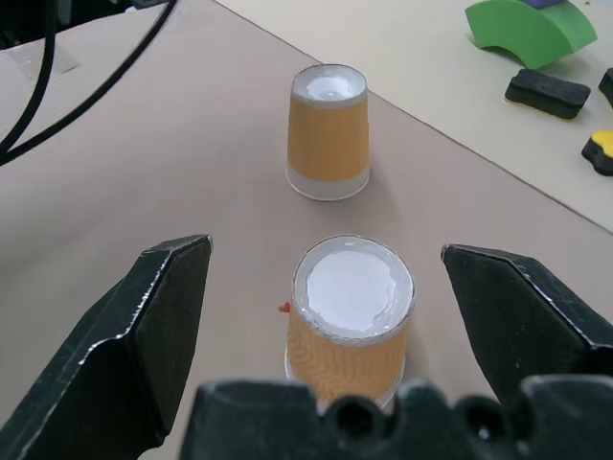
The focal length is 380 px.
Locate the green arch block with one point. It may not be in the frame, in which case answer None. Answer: (527, 29)
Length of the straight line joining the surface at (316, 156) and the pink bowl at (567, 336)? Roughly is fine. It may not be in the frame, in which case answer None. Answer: None
